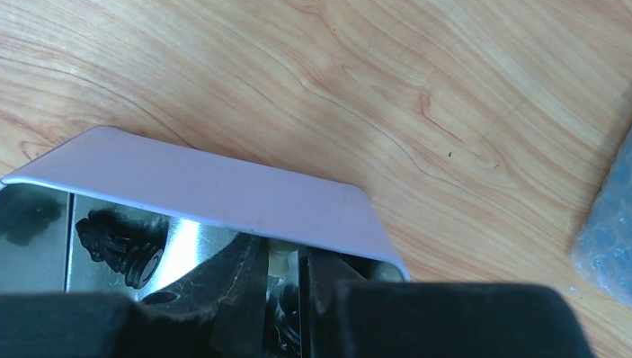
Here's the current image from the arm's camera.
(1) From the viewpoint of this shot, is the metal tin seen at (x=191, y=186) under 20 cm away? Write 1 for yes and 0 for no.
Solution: 1
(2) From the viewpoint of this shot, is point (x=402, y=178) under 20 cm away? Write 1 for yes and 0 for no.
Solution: 1
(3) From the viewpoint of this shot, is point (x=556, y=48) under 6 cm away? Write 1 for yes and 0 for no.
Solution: 0
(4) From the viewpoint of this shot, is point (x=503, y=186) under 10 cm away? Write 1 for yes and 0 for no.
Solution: 0
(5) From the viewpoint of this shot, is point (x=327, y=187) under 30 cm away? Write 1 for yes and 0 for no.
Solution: 1
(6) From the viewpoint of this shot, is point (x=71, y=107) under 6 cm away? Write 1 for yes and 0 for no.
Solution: 0
